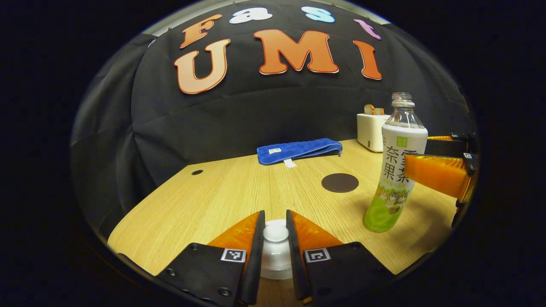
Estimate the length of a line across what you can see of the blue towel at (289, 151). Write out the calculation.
True size ≈ 35.5 cm
Opposite edges: (257, 156), (341, 144)
Size in pixels = √((341 - 257)² + (156 - 144)²) = 85 px
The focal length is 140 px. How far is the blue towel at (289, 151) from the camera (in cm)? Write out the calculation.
Distance from the camera = focal length × true size / size in pixels = 140 × 35.5 / 85 = 58.5 cm
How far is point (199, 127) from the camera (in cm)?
58.5
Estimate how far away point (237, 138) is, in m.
0.634
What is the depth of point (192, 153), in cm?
63.7
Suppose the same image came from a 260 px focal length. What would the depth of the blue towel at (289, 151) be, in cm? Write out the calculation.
Distance from the camera = focal length × true size / size in pixels = 260 × 35.5 / 85 = 108.6 cm
